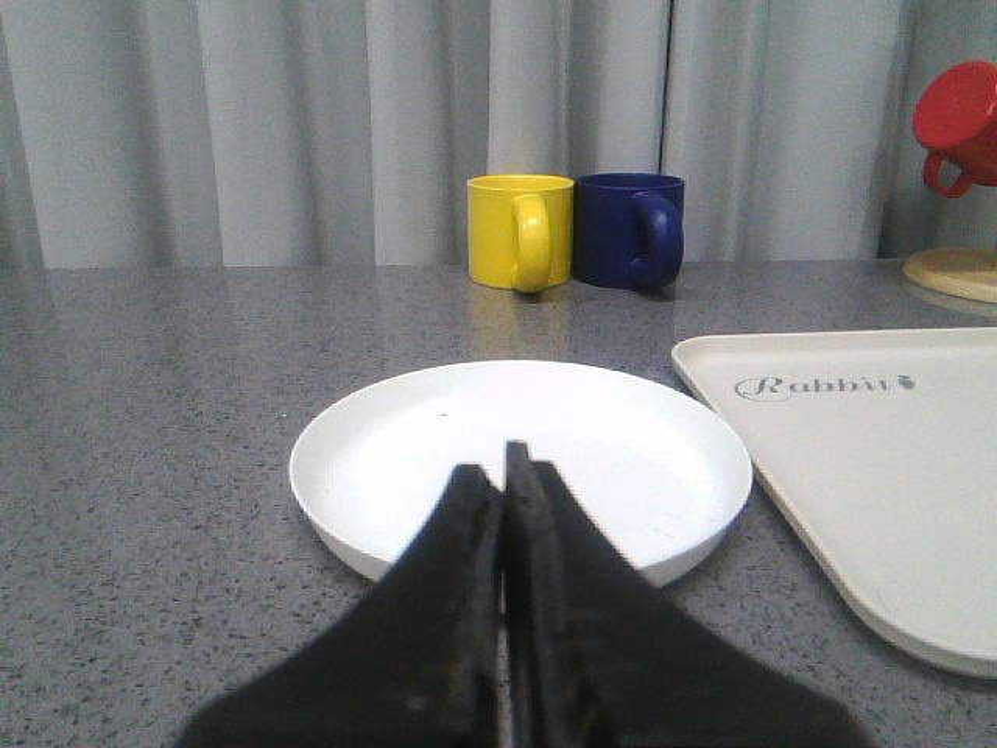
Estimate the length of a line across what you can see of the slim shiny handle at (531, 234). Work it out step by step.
Actual size: about 7.3 cm
Opposite edges: (531, 195), (531, 292)
Apparent size = 292 - 195 = 97 px
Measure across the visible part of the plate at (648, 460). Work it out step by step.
Actual size: about 17.8 cm
Opposite edges: (290, 466), (751, 476)
Apparent size = sqrt((751 - 290)^2 + (476 - 466)^2) = 461 px
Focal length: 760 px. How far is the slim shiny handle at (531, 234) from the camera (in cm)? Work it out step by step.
Depth = focal length * actual size / apparent size = 760 * 7.3 / 97 = 57.2 cm
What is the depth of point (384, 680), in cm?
6.3
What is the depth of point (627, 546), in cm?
27.8
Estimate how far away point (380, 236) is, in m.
0.684
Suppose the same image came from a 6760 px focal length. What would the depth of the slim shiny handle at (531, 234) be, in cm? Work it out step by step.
Depth = focal length * actual size / apparent size = 6760 * 7.3 / 97 = 508.7 cm
